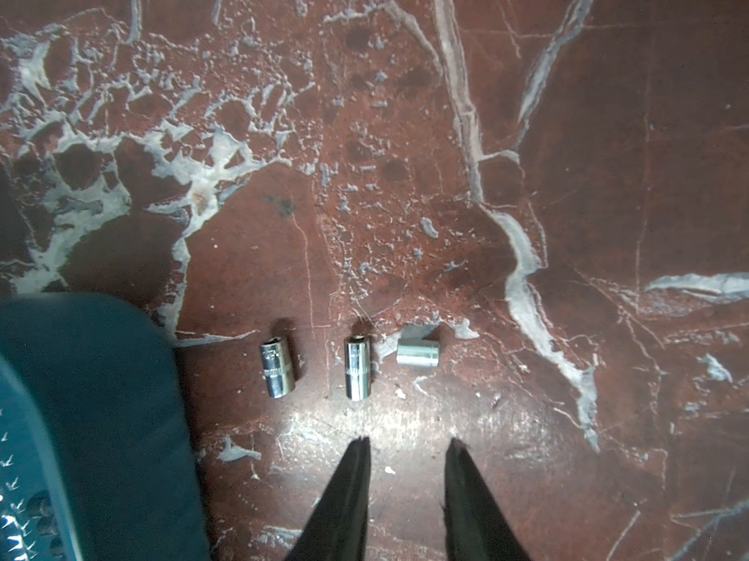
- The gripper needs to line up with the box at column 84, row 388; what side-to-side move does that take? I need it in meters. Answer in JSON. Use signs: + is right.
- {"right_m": -0.118}
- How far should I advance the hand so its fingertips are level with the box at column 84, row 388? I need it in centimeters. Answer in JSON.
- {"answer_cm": 2.2}
